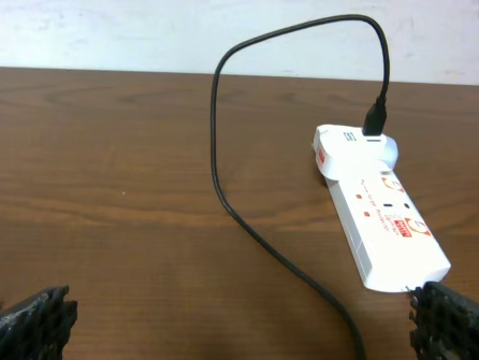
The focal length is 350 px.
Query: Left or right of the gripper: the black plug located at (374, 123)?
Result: I'd say right.
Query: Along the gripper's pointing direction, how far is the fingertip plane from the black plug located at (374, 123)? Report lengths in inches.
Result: The black plug located at (374, 123): 9 inches.
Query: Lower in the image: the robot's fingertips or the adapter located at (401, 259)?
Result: The robot's fingertips are lower in the image.
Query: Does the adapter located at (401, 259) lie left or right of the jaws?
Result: The answer is right.
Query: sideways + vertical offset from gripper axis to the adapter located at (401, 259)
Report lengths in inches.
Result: Move the gripper 4 inches to the right and 3 inches down.
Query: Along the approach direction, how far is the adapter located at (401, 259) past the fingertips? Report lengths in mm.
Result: Approx. 126 millimeters.
